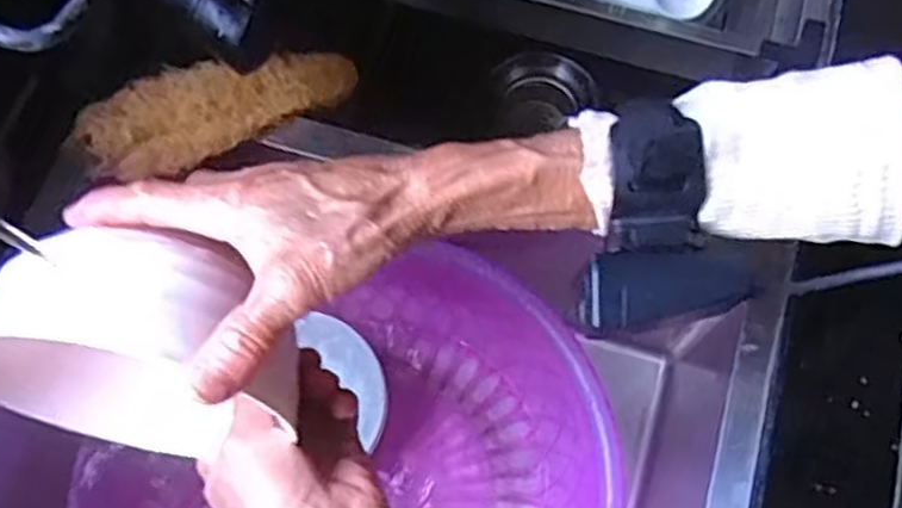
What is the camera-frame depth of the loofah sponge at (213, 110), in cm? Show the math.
Opposite edges: (91, 171), (344, 56)
Physical size across the line of sight ≈ 16.9 cm
Size in pixels = sqrt((344 - 91)^2 + (171 - 56)^2) = 278 px
Focal length ≈ 840 px
Distance = focal length * physical size / size in pixels = 840 * 16.9 / 278 = 51.1 cm
